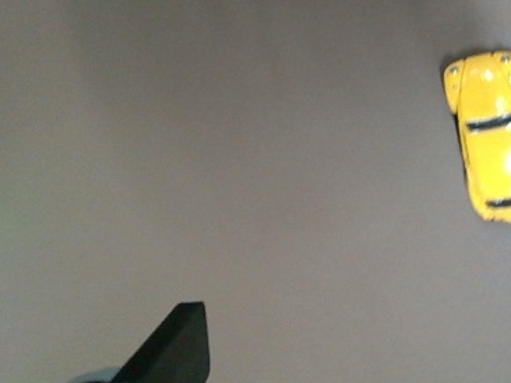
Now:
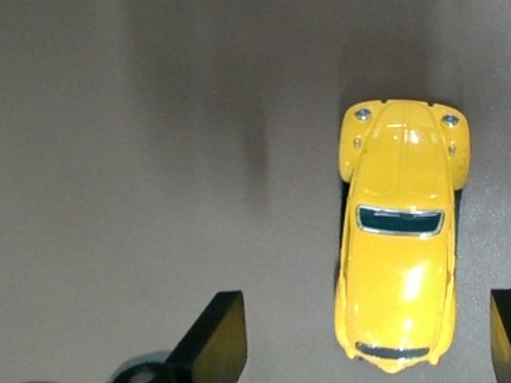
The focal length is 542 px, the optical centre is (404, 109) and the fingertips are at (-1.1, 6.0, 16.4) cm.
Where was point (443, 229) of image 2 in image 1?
out of view
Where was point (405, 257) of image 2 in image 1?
[500, 142]
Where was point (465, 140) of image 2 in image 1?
out of view
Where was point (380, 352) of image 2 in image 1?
[502, 204]
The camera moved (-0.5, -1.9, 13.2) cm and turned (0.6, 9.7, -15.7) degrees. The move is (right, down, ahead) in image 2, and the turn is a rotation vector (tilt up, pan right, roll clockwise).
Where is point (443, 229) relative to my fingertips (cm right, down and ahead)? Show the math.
In image 1: out of view, so can't triangulate
Depth ≈ 17.2 cm
Right of the camera = (x - centre x) · depth / focal length = (443 - 404) · 17.2 / 542 = 1.2 cm
Down from the camera = (y - centre y) · depth / focal length = (229 - 109) · 17.2 / 542 = 3.8 cm
From the fingertips = (right, down, depth) - fingertips = (1.2, 3.8, 17.2) - (-1.1, 6.0, 16.4) = (2.3, -2.2, 0.8) cm
Is that point where the fingertips would close? no
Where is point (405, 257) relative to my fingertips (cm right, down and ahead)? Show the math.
In image 1: (500, 142)
Lens distortion: small
Without the rotation = (500, 142) rotated by (-0.6, -9.7, 15.7) degrees = (395, 159)
Disparity in y = 159 - 257 = -98 px
Pixels from centre = 159 - 109 = 50 px
Depth = (focal length · move down - pixels from centre · move ahead) / disparity = (542 · (-1.9) - 50 · 13.2) / (-98) = (-1029.8 - 660) / (-98) = -1689.8 / (-98) = 17.2 cm
Right of the camera = (x - centre x) · depth / focal length = (405 - 404) · 17.2 / 542 = 0.0 cm
Down from the camera = (y - centre y) · depth / focal length = (257 - 109) · 17.2 / 542 = 4.7 cm
From the fingertips = (right, down, depth) - fingertips = (0.0, 4.7, 17.2) - (-1.1, 6.0, 16.4) = (1.1, -1.3, 0.8) cm
Is that point where the fingertips would close? maybe
